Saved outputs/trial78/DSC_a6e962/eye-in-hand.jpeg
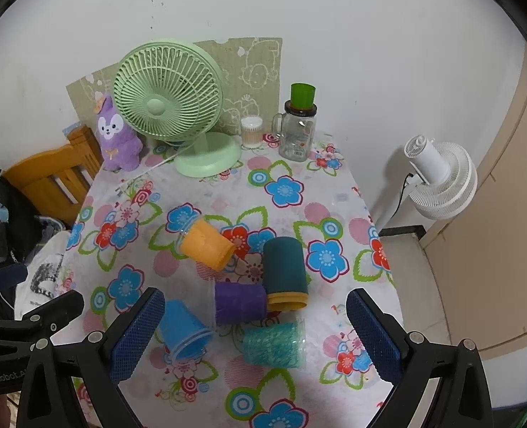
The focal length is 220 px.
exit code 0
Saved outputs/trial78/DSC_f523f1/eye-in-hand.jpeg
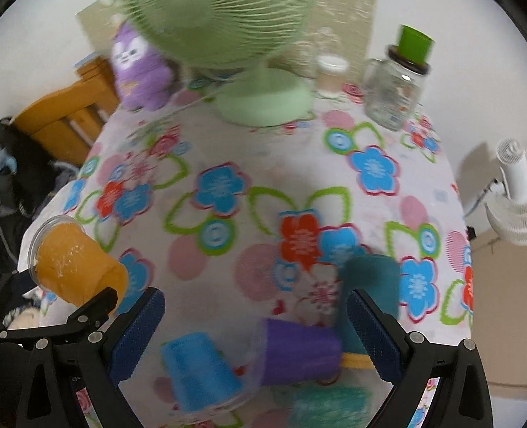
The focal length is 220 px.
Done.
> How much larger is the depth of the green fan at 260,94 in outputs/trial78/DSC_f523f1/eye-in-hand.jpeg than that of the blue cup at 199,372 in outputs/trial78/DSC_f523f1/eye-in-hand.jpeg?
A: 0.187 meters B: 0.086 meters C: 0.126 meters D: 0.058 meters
A
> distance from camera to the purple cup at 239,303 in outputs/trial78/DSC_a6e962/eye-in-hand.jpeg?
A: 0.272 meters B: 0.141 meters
A
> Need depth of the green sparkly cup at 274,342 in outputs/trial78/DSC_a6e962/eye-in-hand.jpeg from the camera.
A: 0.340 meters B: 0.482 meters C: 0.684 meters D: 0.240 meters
D
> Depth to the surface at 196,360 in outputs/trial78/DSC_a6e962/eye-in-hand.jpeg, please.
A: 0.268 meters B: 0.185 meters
A
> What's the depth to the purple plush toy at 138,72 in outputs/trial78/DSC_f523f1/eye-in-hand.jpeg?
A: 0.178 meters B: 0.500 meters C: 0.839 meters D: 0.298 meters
D
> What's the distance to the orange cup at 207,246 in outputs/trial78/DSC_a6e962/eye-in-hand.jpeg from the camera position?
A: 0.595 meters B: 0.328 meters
B
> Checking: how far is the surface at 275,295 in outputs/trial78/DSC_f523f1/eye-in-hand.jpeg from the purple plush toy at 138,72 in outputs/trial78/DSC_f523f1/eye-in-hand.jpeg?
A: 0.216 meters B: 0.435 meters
B
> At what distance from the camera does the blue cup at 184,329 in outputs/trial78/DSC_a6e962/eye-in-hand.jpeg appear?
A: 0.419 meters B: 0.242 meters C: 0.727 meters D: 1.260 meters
B
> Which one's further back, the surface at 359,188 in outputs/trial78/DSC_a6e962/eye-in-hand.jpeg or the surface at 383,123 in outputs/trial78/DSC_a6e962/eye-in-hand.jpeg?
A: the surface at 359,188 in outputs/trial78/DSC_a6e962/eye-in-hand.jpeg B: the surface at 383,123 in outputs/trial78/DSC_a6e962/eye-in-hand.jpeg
A
